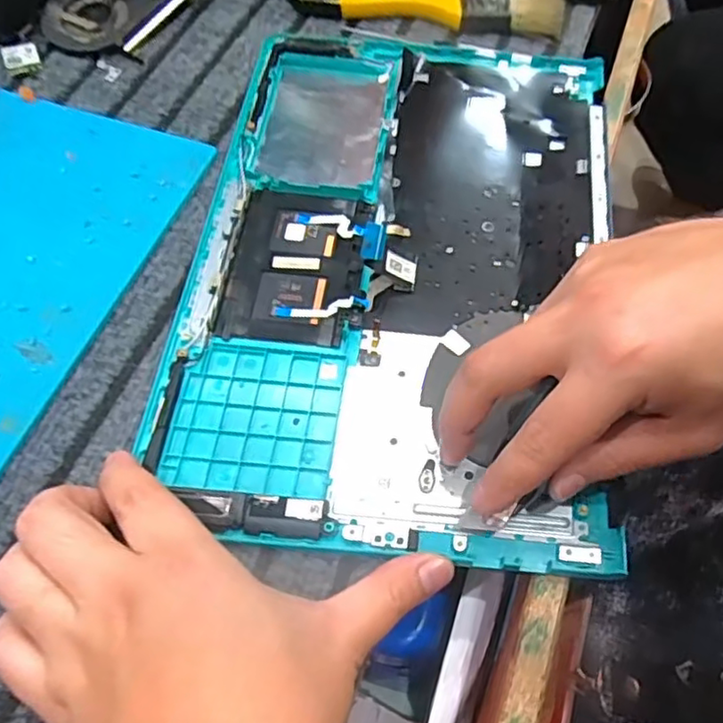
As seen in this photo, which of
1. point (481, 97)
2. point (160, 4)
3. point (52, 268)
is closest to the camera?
point (52, 268)

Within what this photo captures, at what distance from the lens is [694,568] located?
0.282 meters

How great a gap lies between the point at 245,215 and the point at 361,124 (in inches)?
4.12

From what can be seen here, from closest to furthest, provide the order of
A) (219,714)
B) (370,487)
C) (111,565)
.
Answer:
(219,714), (111,565), (370,487)

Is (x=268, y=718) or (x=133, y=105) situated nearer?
(x=268, y=718)

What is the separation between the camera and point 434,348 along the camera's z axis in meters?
0.335

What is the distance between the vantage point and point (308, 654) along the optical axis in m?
0.215

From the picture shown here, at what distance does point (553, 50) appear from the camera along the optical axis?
476 mm

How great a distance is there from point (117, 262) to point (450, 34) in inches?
11.23

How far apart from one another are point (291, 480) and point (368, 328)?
3.63 inches

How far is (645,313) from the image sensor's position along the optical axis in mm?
219

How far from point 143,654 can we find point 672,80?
0.912 meters

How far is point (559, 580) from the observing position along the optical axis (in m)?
0.270

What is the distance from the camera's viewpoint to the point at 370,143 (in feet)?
1.399

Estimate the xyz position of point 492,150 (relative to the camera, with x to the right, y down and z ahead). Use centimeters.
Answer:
(8.6, -13.0, 41.4)

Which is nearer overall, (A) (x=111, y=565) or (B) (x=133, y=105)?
(A) (x=111, y=565)

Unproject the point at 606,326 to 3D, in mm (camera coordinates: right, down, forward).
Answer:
(89, -12, 222)

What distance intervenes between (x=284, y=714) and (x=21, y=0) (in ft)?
1.664

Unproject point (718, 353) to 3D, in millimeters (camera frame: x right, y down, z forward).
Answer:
(126, -2, 211)

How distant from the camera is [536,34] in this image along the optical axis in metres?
0.478

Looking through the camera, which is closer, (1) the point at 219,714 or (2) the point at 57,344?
(1) the point at 219,714

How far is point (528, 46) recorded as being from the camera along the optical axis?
0.474 metres

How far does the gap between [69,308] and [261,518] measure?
0.535 feet
